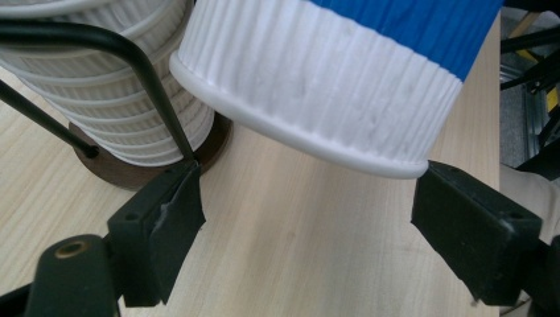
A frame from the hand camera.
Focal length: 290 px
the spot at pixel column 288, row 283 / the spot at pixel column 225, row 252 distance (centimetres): 4.5
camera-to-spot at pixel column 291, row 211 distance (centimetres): 19.8
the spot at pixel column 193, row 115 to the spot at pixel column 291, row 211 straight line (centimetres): 9.1
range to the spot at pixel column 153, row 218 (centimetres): 6.9
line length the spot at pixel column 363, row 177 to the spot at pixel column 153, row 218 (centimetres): 17.3
